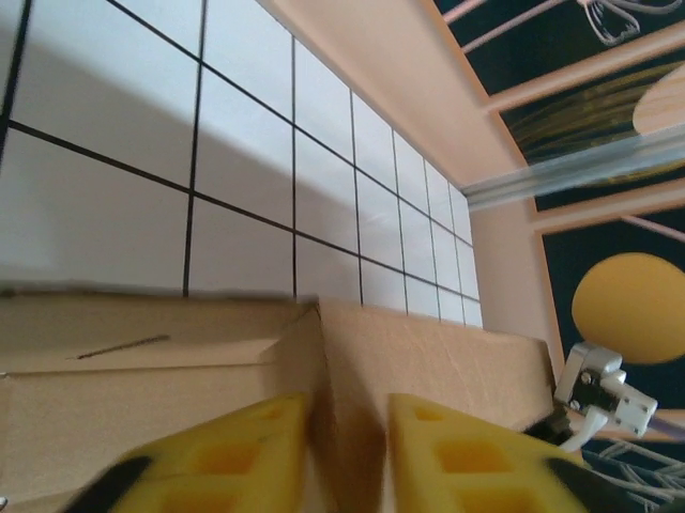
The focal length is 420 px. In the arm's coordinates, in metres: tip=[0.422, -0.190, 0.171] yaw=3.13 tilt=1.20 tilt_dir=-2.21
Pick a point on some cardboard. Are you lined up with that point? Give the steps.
Cardboard: pixel (233, 353)
Where the gripper would land if it went straight down: (346, 412)
Error right in the picture ≈ 0.101 m (measured in the arm's xy plane; from this camera angle, the point appears left of the landing spot)
Error up in the picture ≈ 0.042 m
Picture right, in the arm's axes = (cos(yaw), sin(yaw)) = (cos(3.13), sin(3.13)) = (-1.000, 0.012)
Picture up, in the arm's axes = (-sin(yaw), cos(yaw)) = (-0.012, -1.000)
Move = error right · picture right + error up · picture up = 0.101 · (-1.000, 0.012) + 0.042 · (-0.012, -1.000) = (-0.102, -0.041) m
Target = tip + move = (0.422, -0.190) + (-0.102, -0.041) = (0.320, -0.231) m
Distance to move = √((-0.102)² + (-0.041)²) = 0.110 m
Lined up (within 0.02 m)? 0.110 ≥ 0.02, so no
